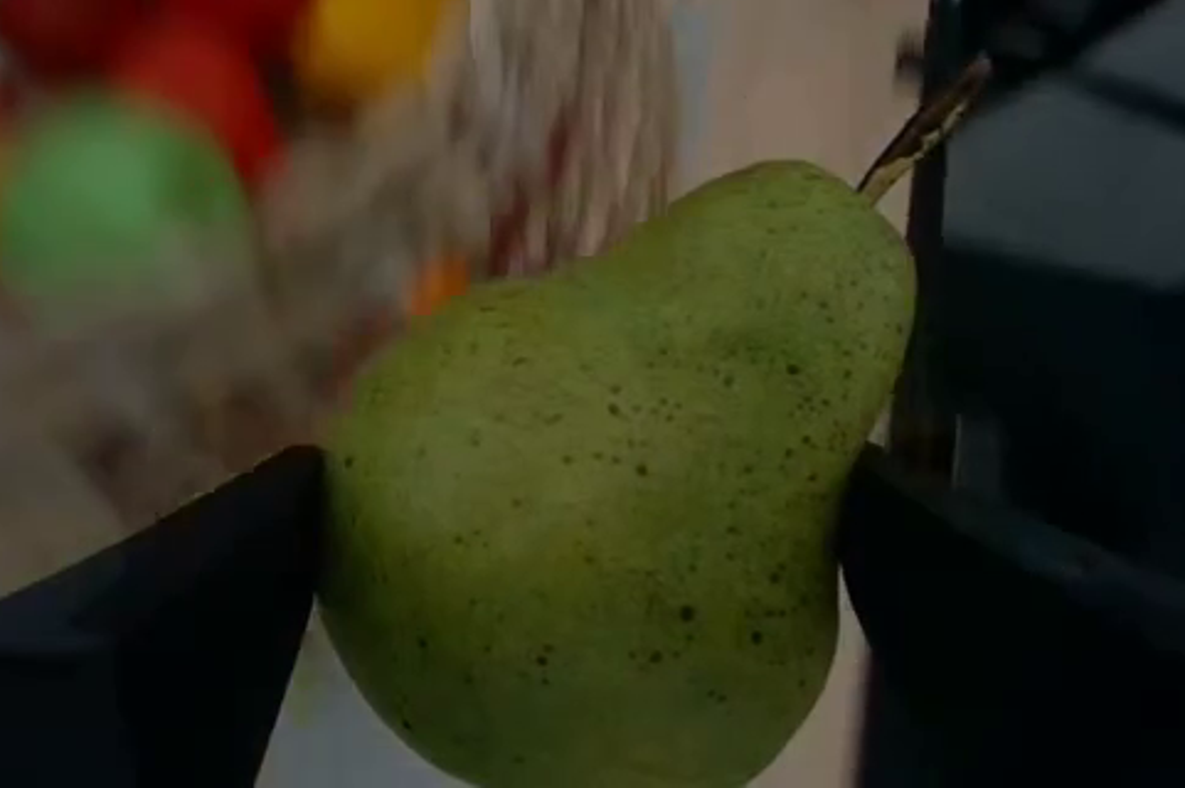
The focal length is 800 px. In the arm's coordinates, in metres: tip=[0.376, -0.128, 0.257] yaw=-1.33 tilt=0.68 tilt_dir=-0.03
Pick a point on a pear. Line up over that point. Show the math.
Pear: pixel (607, 474)
Where the gripper would land: (589, 491)
Gap right in the picture ≈ -0.005 m, after correcting for the viewing angle (in raw pixels, the point is right of the landing spot)
Gap up in the picture ≈ -0.001 m
Picture right, in the arm's axes = (cos(yaw), sin(yaw)) = (cos(-1.33), sin(-1.33)) = (0.238, -0.971)
Picture up, in the arm's axes = (-sin(yaw), cos(yaw)) = (0.971, 0.238)
Move = gap right × picture right + gap up × picture up = -0.005 × (0.238, -0.971) + (-0.001) × (0.971, 0.238) = (-0.002, 0.005) m
New position = tip + move = (0.376, -0.128) + (-0.002, 0.005) = (0.374, -0.123) m
Length of the move = √((-0.002)² + 0.005²) = 0.005 m
Already lined up (within 0.02 m)? 0.005 < 0.02, so yes
